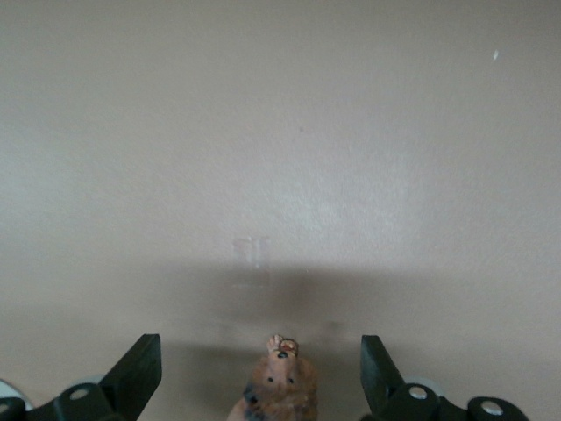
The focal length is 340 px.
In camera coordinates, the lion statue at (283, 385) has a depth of 14cm.
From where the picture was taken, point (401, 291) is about 20cm away.
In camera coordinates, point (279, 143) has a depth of 21cm.
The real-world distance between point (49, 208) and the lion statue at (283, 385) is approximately 18cm.
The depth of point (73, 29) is 22cm.
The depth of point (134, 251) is 21cm.
